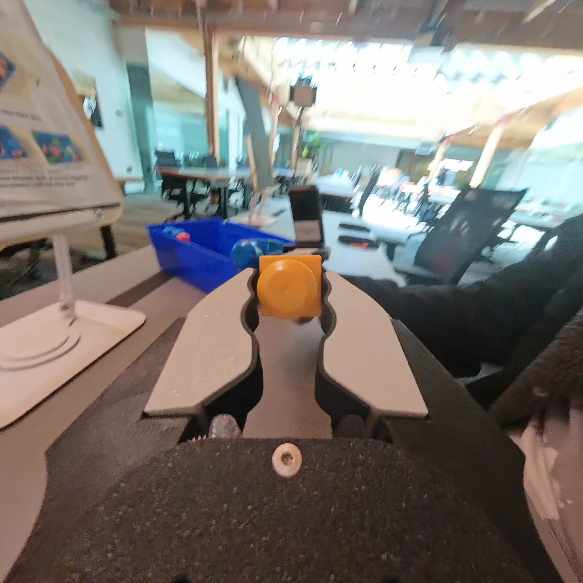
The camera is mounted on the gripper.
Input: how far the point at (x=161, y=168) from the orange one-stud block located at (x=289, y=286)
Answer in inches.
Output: Approximately 147.1 in.
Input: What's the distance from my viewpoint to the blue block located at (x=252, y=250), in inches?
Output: Approximately 8.4 in.
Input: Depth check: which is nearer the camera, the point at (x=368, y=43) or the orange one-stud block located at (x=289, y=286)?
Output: The orange one-stud block located at (x=289, y=286).
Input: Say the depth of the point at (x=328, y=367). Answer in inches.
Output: Approximately 2.9 in.
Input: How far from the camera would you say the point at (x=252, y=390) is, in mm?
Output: Approximately 72 mm.
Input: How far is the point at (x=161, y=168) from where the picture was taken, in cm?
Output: Approximately 308.5 cm.
